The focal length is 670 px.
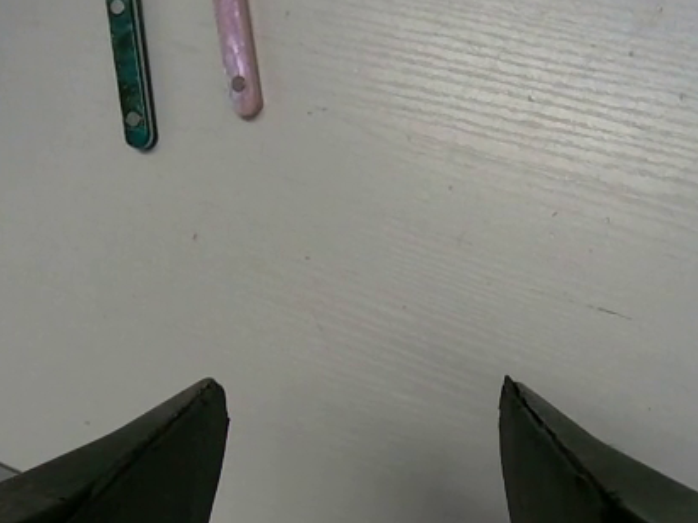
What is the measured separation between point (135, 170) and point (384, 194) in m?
0.113

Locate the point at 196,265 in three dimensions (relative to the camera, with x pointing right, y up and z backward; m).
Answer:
(-0.065, -0.002, -0.291)

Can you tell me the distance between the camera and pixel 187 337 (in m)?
0.292

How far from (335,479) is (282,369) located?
0.051 metres

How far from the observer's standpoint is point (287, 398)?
0.915ft

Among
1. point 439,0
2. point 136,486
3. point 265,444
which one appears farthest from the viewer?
point 265,444

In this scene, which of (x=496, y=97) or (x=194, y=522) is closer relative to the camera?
(x=194, y=522)

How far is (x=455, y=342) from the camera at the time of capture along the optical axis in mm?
258

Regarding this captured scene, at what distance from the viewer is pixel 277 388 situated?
280mm

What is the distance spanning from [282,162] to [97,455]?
19.3cm

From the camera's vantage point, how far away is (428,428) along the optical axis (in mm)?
261

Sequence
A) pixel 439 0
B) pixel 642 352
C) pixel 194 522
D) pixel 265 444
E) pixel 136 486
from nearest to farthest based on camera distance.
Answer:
pixel 136 486
pixel 194 522
pixel 642 352
pixel 439 0
pixel 265 444

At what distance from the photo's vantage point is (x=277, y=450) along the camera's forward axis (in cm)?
28.1

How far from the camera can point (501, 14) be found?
0.828ft

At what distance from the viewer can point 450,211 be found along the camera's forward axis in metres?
0.258

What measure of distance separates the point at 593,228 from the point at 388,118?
3.52 inches

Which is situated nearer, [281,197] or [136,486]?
[136,486]

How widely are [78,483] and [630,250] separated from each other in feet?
0.682

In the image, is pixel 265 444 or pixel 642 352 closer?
pixel 642 352

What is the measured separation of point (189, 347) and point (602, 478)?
0.231m

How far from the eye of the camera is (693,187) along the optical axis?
0.232m

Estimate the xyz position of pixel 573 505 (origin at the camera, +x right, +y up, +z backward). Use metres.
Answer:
(0.031, -0.033, -0.087)

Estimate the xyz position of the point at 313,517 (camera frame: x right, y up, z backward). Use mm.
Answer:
(-15, -109, -276)
